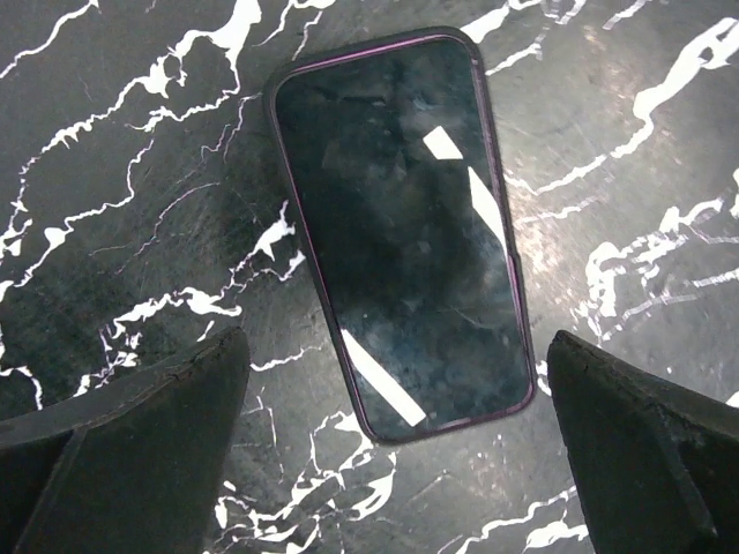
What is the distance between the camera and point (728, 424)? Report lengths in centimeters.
The camera is 7.5cm from point (728, 424).
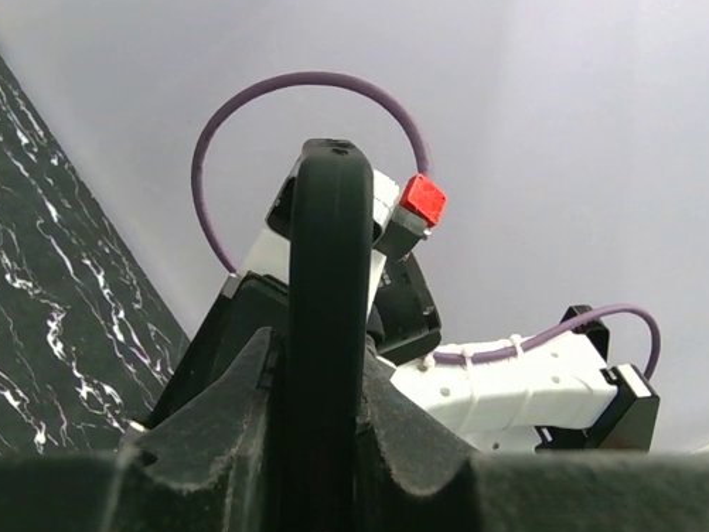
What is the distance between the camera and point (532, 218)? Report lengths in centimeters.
The camera is 77.5cm from point (532, 218).
